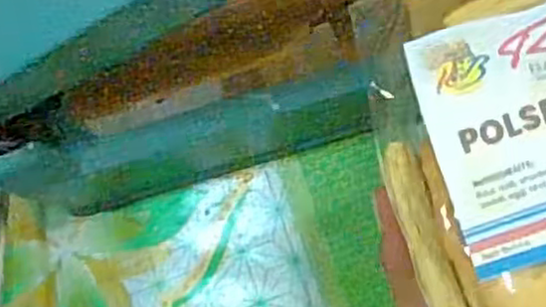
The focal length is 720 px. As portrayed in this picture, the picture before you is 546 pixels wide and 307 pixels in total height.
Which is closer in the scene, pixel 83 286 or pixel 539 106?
pixel 539 106

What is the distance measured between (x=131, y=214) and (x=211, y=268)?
0.05m

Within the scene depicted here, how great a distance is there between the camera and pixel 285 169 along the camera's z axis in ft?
1.11

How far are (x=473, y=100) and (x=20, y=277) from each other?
27.2 cm

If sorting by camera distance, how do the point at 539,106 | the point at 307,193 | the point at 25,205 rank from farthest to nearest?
1. the point at 25,205
2. the point at 307,193
3. the point at 539,106

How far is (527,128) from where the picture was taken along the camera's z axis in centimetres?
17.3

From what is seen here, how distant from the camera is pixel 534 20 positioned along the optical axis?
0.617 feet

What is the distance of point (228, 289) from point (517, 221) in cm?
19.8

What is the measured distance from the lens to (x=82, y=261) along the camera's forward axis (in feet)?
1.21

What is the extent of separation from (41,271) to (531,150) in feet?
0.90

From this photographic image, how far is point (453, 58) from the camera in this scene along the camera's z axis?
19.1 cm

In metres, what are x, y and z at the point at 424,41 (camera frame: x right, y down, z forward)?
(0.042, -0.032, 0.199)

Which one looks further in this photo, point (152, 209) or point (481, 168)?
point (152, 209)

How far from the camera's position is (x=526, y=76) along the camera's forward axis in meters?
0.18

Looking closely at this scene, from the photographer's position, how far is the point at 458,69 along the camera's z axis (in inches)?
7.40

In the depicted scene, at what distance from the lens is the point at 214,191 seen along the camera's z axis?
1.153 feet

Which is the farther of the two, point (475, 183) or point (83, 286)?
point (83, 286)

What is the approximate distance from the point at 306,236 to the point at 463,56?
0.16m

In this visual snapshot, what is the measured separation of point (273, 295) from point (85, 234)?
0.10m

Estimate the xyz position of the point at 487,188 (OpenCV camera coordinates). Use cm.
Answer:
(5.4, 0.9, 17.5)

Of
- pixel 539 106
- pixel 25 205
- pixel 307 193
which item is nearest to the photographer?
pixel 539 106

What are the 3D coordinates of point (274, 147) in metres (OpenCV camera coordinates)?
(0.001, -0.003, 0.324)

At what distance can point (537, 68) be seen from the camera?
0.18 meters
